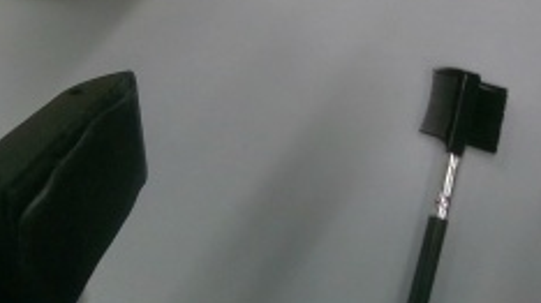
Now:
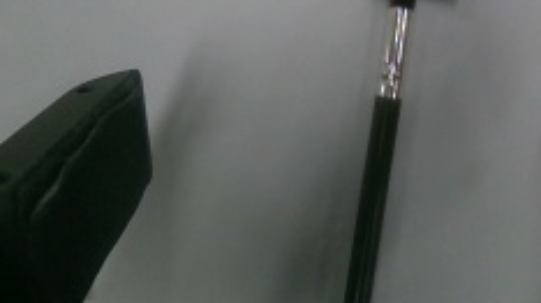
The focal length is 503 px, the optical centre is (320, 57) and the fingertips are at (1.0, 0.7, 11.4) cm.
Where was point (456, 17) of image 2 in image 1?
[494, 166]
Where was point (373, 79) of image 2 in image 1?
[428, 203]
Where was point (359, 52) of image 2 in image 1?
[420, 181]
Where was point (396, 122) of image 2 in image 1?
[443, 239]
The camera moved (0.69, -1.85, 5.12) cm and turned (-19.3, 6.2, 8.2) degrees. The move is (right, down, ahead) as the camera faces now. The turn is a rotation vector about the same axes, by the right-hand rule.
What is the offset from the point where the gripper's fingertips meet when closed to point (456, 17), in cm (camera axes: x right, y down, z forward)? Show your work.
Same point in image 1: (494, 166)
Lens distortion: small
Corrected for the turn = (494, 166) rotated by (19.3, -6.2, -8.2) degrees = (435, -27)
Parallax in y = -27 - 17 = -44 px
Pixels from centre = -27 - 57 = -84 px
Depth = (focal length * move down - pixels from centre * move ahead) / parallax = (503 * (-1.85) - (-84) * 5.12) / (-44) = (-930.55 - (-430.08)) / (-44) = -500.47 / (-44) = 11.4 cm
Right of the camera = (x - centre x) * depth / focal length = (456 - 320) * 11.4 / 503 = 3.1 cm
Down from the camera = (y - centre y) * depth / focal length = (17 - 57) * 11.4 / 503 = -0.9 cm
From the fingertips = (right, down, depth) - fingertips = (3.1, -0.9, 11.4) - (1.0, 0.7, 11.4) = (2.1, -1.6, 0.0) cm
Between the fingers? maybe
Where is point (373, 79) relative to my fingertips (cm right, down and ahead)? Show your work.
Same point in image 1: (428, 203)
Lens distortion: small
Corrected for the turn = (428, 203) rotated by (19.3, -6.2, -8.2) degrees = (376, 17)
Parallax in y = 17 - 79 = -62 px
Pixels from centre = 17 - 57 = -40 px
Depth = (focal length * move down - pixels from centre * move ahead) / parallax = (503 * (-1.85) - (-40) * 5.12) / (-62) = (-930.55 - (-204.8)) / (-62) = -725.75 / (-62) = 11.7 cm
Right of the camera = (x - centre x) * depth / focal length = (373 - 320) * 11.7 / 503 = 1.2 cm
Down from the camera = (y - centre y) * depth / focal length = (79 - 57) * 11.7 / 503 = 0.5 cm
From the fingertips = (right, down, depth) - fingertips = (1.2, 0.5, 11.7) - (1.0, 0.7, 11.4) = (0.2, -0.2, 0.3) cm
Between the fingers? yes
